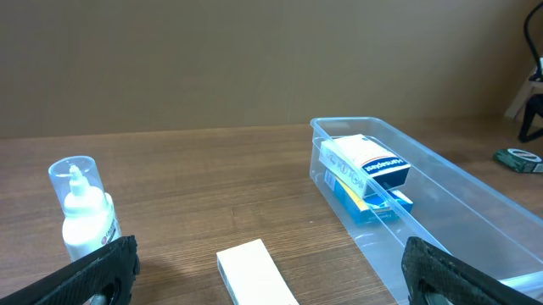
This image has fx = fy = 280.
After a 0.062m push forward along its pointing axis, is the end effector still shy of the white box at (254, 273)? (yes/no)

yes

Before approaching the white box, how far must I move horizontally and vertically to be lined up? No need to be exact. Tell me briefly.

The offset is 0.02m to the left and 0.15m down.

